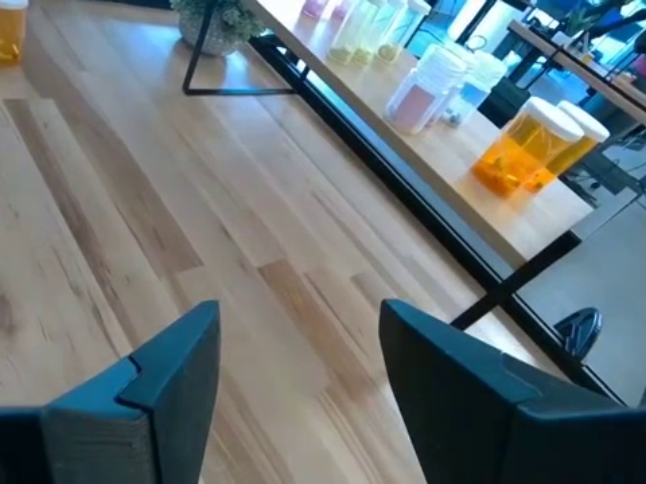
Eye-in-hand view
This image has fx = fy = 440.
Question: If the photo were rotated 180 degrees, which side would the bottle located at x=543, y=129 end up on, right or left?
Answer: left

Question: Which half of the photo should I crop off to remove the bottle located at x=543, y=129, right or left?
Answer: right

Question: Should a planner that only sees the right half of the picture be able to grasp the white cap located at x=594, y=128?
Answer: yes

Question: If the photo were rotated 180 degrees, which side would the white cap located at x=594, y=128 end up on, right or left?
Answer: left

